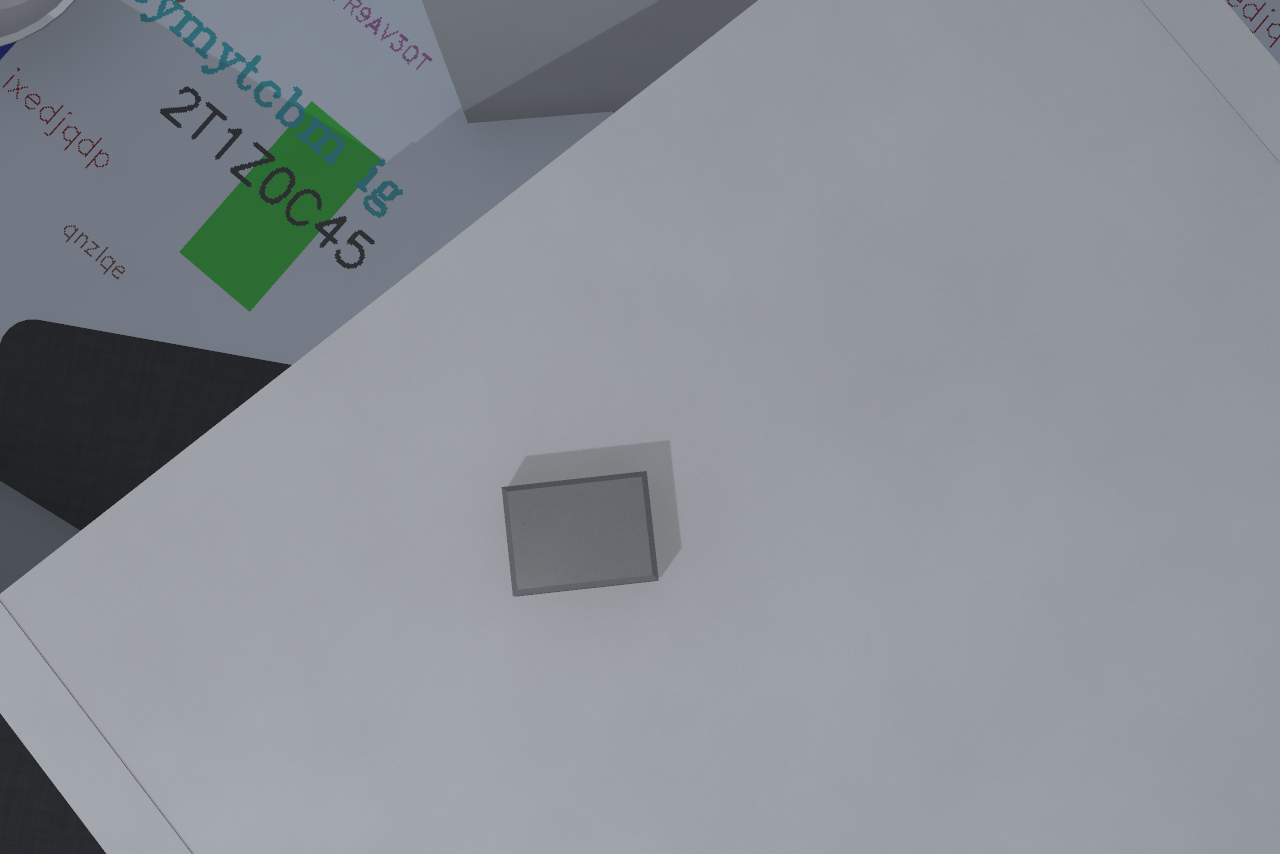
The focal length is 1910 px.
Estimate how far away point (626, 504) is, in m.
0.439
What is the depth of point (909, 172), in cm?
45.9
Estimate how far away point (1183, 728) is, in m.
0.445
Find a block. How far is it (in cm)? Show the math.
Position in the image: (580, 533)
Edge pixels: (507, 541), (652, 525)
Span in pixels = sqrt((652 - 507)^2 + (541 - 525)^2) = 146 px
True span ≈ 3.4 cm
Distance = focal length * true span / span in pixels = 1910 * 3.4 / 146 = 44.5 cm
